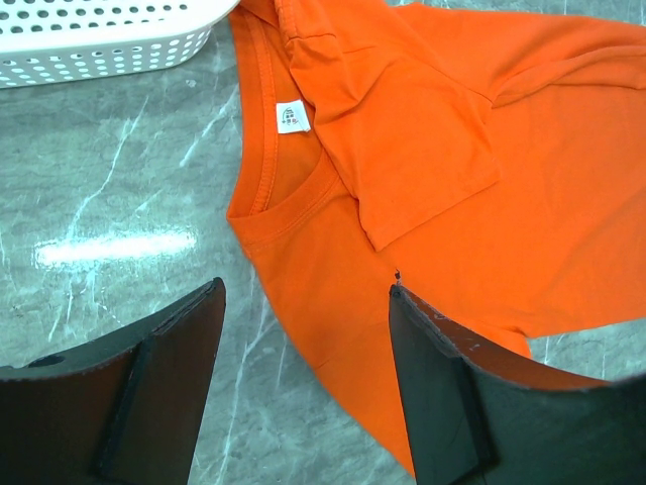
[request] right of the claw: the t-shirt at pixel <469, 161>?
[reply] yes
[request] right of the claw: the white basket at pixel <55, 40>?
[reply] no
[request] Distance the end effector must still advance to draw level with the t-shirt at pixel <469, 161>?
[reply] 215 millimeters
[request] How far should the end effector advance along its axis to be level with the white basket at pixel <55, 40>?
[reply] 128 millimeters
